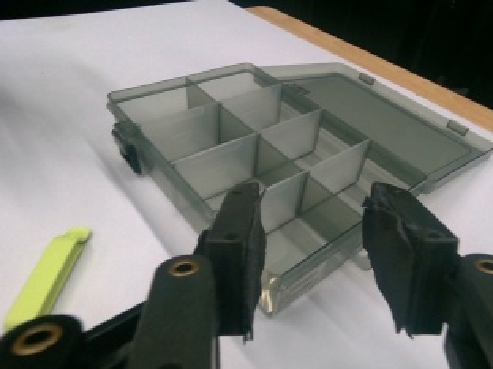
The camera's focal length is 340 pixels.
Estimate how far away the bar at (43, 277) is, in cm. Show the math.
Actual size ≈ 1.7 cm
Edges: (31, 271), (61, 288)
Size in pixels = √((61 - 31)² + (288 - 271)²) = 34 px
Distance from the camera = focal length × actual size / size in pixels = 340 × 1.7 / 34 = 17.0 cm
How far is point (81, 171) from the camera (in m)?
0.25
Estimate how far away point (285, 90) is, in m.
0.29
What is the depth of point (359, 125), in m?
0.33
